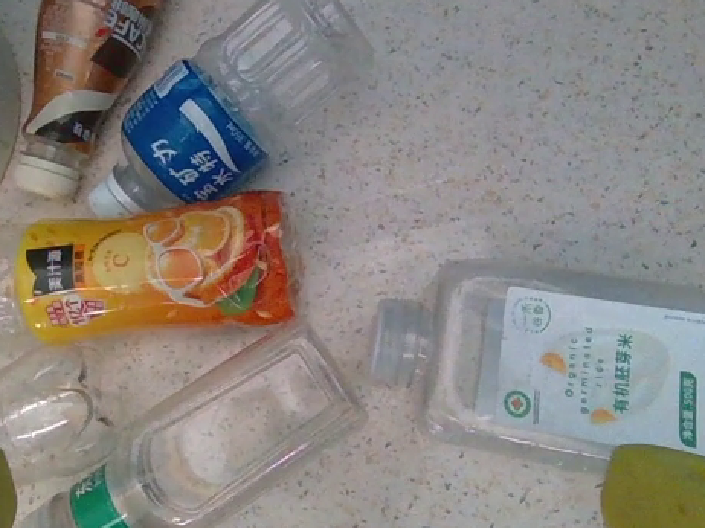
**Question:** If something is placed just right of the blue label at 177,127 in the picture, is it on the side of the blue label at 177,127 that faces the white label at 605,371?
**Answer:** Yes

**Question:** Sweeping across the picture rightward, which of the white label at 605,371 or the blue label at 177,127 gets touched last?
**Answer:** The white label

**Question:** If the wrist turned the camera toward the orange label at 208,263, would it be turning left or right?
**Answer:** Left

